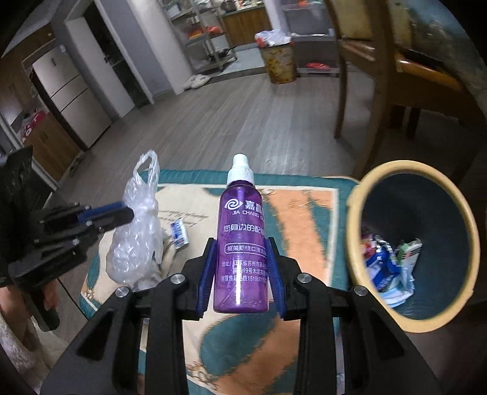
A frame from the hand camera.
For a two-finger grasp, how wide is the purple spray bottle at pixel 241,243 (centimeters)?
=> 3.0 cm.
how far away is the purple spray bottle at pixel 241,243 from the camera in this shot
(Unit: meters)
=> 0.104 m.
